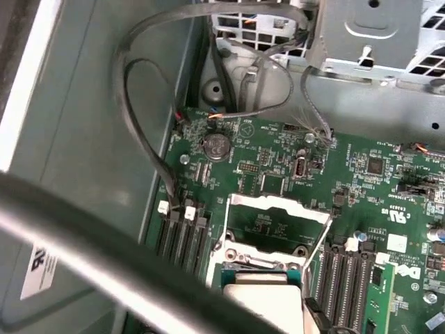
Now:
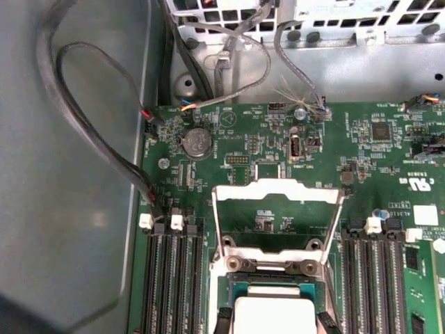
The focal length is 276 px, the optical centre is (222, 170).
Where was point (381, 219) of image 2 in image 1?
[359, 240]
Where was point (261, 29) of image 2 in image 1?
[289, 54]
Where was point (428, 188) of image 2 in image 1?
[404, 221]
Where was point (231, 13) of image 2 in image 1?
[266, 36]
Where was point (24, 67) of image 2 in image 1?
[102, 81]
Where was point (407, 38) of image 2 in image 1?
[416, 85]
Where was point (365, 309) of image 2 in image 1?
[331, 310]
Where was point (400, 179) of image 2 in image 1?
[383, 209]
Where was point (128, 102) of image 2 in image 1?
[164, 102]
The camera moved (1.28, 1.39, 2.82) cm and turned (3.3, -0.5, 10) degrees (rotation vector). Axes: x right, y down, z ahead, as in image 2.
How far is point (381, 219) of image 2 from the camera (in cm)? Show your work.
In image 1: (359, 240)
Lens distortion: small
Without the rotation = (359, 240) rotated by (-3.3, 0.5, -10) degrees = (376, 232)
Shift in y = 232 - 219 = 13 px
Pixels from centre = 232 - 170 = 62 px
Depth = (focal length × move down - pixels from centre × move ahead) / shift = (276 × 1.39 - 62 × 2.82) / 13 = (383.64 - 174.84) / 13 = 208.8 / 13 = 16.1 cm
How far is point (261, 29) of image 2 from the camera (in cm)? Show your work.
In image 1: (289, 54)
Lens distortion: small
Without the rotation = (289, 54) rotated by (-3.3, 0.5, -10) degrees = (271, 62)
Shift in y = 62 - 29 = 33 px
Pixels from centre = 62 - 170 = -108 px
Depth = (focal length × move down - pixels from centre × move ahead) / shift = (276 × 1.39 - (-108) × 2.82) / 33 = (383.64 - (-304.56)) / 33 = 688.2 / 33 = 20.9 cm
